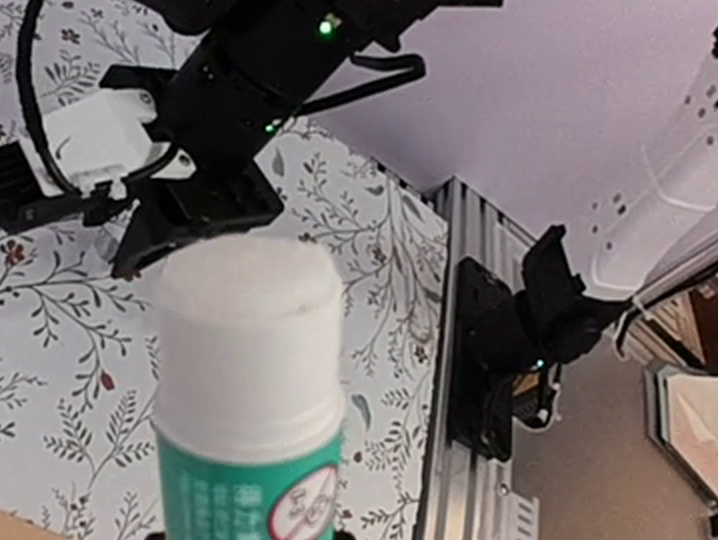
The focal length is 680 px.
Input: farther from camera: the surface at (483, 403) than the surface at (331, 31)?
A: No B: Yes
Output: B
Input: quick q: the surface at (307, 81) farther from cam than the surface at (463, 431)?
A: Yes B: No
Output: B
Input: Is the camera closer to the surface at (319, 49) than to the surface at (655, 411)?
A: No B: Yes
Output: B
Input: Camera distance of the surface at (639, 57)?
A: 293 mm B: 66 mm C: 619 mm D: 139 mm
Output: C
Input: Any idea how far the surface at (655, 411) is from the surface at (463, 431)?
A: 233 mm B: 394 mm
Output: B
